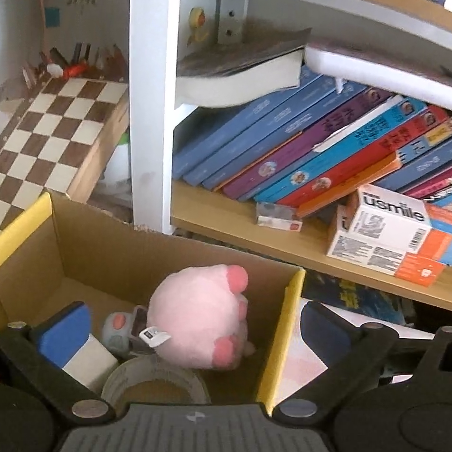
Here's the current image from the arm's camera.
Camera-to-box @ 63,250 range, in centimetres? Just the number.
35.0
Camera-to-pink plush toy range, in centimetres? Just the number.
24.4
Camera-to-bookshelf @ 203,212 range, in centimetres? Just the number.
42.8
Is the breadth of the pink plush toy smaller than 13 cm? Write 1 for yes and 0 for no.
1
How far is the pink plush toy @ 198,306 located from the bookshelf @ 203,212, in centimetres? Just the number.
19.7
